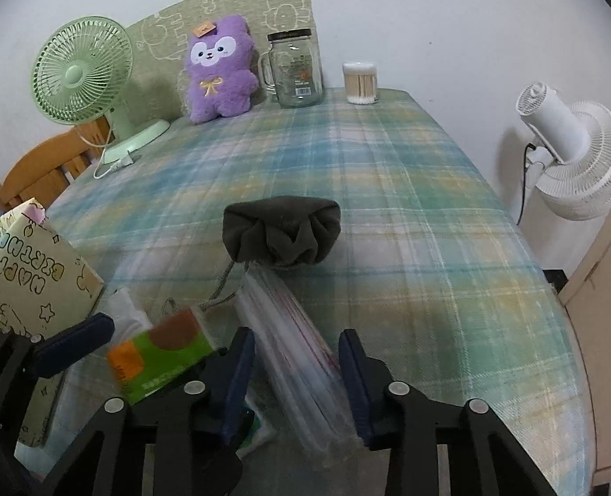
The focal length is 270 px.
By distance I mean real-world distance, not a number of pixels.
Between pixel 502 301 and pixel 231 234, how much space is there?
159 millimetres

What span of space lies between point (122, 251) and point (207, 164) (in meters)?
0.147

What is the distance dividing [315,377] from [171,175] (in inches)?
11.82

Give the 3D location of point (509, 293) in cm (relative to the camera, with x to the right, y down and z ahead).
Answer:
(12.7, 2.5, 13.2)

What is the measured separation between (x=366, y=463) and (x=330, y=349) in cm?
6.0

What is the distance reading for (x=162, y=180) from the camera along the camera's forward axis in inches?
11.72

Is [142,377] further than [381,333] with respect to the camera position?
No

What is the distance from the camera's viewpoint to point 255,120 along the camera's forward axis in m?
0.397

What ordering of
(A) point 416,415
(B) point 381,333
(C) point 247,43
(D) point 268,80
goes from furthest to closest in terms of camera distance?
1. (D) point 268,80
2. (C) point 247,43
3. (B) point 381,333
4. (A) point 416,415

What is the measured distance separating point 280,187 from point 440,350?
0.181m

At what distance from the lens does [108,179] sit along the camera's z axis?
360mm

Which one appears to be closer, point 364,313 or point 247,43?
point 364,313

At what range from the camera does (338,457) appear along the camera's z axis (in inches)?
3.54

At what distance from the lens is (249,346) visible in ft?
0.333

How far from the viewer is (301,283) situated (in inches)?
6.28

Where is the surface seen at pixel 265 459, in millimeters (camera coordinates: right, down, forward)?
(-17, 92, 92)

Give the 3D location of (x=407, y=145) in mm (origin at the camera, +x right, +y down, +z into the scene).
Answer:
(114, -116, 275)

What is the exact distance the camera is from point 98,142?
527 millimetres

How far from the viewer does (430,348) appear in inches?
4.71

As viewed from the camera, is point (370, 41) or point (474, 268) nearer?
point (474, 268)

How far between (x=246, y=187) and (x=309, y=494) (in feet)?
0.780

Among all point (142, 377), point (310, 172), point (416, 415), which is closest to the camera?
point (416, 415)

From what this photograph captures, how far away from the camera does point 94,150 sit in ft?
1.793
